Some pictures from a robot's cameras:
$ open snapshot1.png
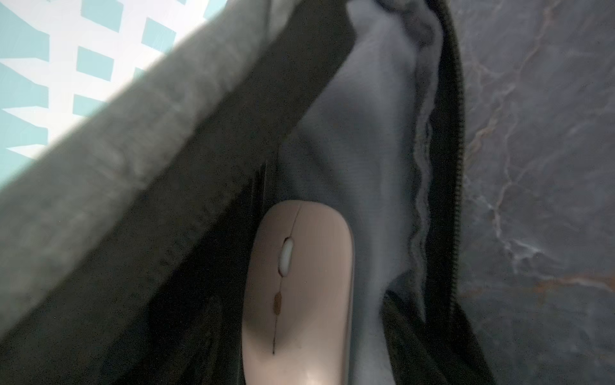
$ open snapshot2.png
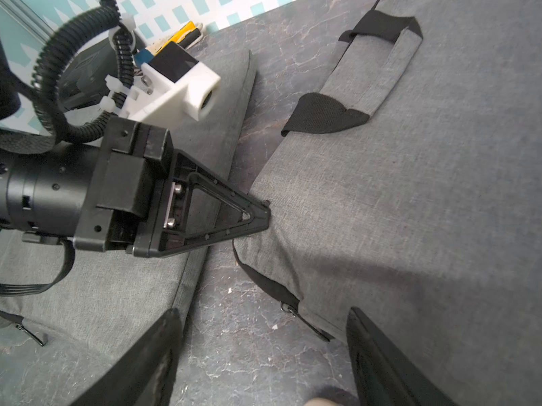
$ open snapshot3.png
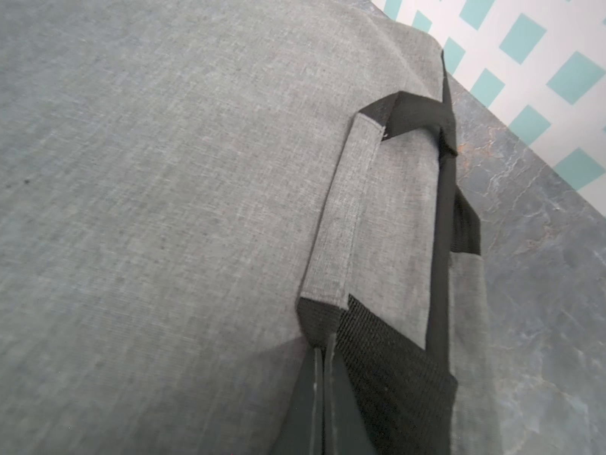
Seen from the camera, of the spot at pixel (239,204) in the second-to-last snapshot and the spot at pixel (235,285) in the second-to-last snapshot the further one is the spot at pixel (235,285) in the second-to-last snapshot.
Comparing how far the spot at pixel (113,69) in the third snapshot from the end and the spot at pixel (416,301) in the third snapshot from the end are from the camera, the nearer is the spot at pixel (416,301) in the third snapshot from the end.
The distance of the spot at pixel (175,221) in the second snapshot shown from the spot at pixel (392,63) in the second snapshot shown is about twenty-three centimetres.
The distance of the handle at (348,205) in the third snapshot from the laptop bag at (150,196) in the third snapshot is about eight centimetres.
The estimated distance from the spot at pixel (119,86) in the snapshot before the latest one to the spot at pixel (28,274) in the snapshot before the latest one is thirty centimetres.
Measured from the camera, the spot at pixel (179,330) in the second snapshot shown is ten centimetres away.
